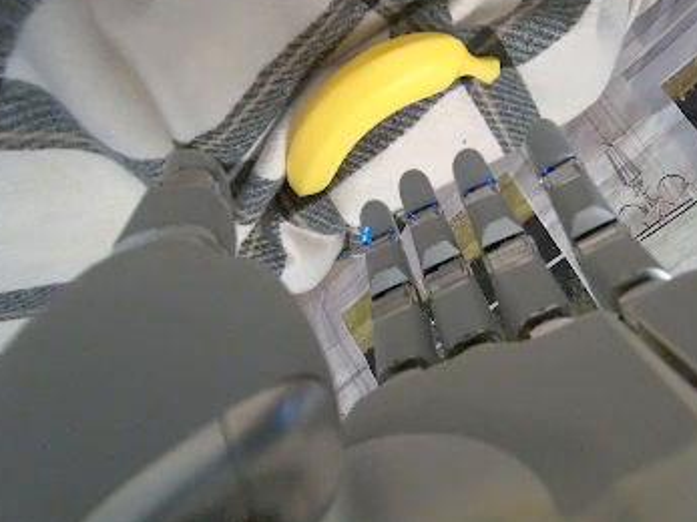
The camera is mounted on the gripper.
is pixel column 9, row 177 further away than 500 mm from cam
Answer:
no
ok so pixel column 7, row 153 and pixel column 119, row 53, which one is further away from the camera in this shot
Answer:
pixel column 7, row 153
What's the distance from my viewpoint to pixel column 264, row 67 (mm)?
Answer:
roughly 255 mm
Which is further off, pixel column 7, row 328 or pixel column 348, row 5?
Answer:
pixel column 7, row 328
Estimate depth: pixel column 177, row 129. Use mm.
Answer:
roughly 260 mm
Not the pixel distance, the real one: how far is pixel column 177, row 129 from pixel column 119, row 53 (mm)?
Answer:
roughly 65 mm
